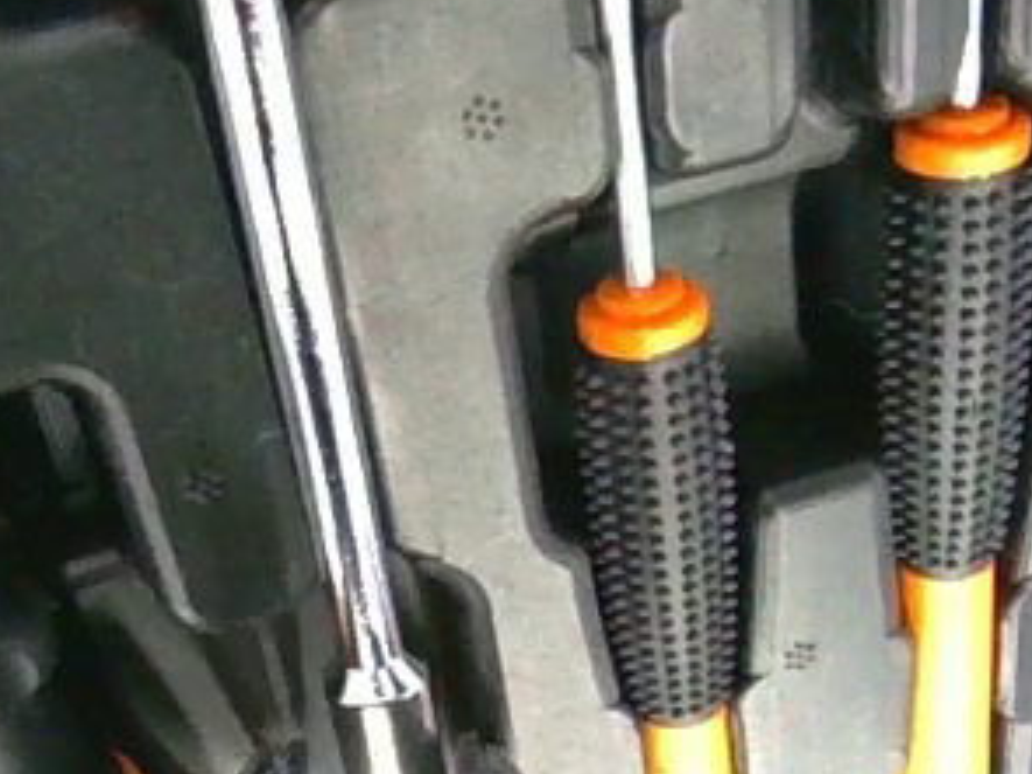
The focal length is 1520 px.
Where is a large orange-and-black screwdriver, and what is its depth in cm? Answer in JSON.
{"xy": [655, 439], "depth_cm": 13.2}
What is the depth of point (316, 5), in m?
0.107
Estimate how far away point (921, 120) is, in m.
0.129
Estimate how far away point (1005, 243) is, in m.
0.130
